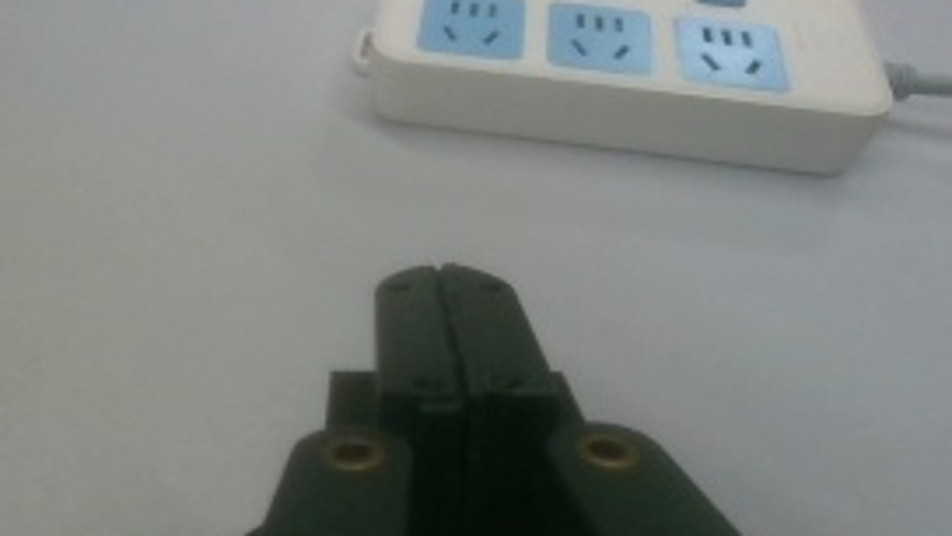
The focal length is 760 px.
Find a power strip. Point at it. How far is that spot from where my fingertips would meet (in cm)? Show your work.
Where the fingertips would meet: at (429, 335), depth ≈ 11.2 cm
Power strip: at (617, 54), depth ≈ 24.3 cm
Ahead = object depth - fingertip depth = 24.3 - 11.2 = 13.1 cm
Right of the fingertips ≈ 7.1 cm
Down from the fingertips ≈ -8.0 cm
Distance = √(ahead² + right² + down²) = √(13.1² + 7.1² + (-8.0)²) = 16.9 cm
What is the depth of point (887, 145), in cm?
26.5
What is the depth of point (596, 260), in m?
0.233
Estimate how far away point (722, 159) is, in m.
0.252
